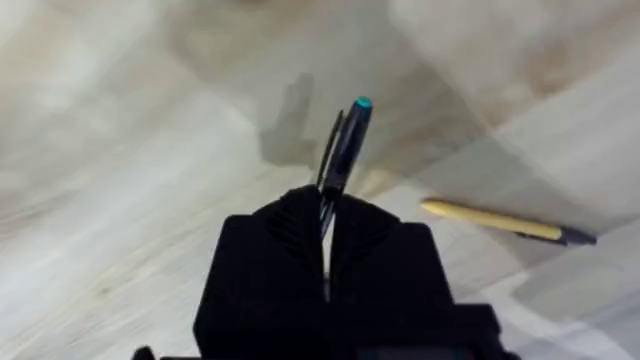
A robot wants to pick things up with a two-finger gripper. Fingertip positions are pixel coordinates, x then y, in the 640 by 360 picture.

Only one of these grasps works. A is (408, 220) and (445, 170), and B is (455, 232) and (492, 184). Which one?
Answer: B

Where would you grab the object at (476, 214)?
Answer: [[495, 231], [519, 200]]

